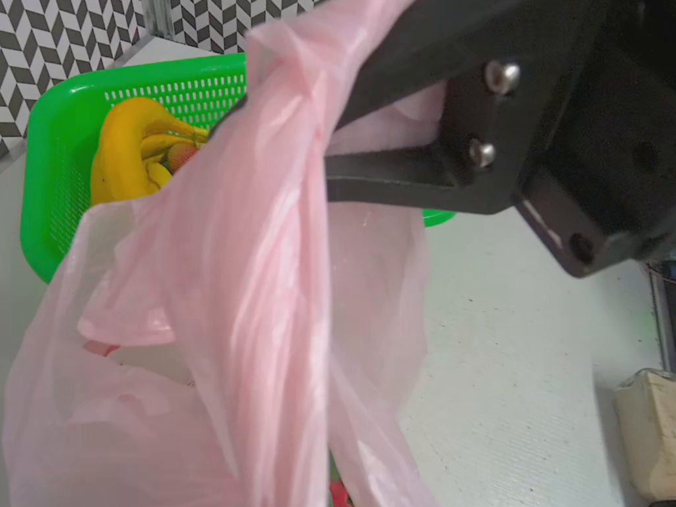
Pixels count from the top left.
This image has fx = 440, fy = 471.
1. how far is it the spot at pixel column 251, row 22 to the spot at pixel column 318, row 115
[cm] Roughly is fine.
69 cm
2. What distance is the spot at pixel column 592, row 373 from the camera at (cm)? Roughly is fine.
43 cm
3. What's the length of the vector from the spot at pixel column 577, row 219 to the spot at pixel column 464, row 441 (cm)? Roughly is fine.
29 cm
4. How far away does the spot at pixel column 31, row 19 sit from the point where this was shot (cm)? Roughly is fine.
49 cm
5. Which sits further from the lens, the spot at pixel column 577, row 219 or the spot at pixel column 464, row 441?
the spot at pixel column 464, row 441
6. The spot at pixel column 657, row 296 — depth (cm)? Roughly is fine.
50 cm
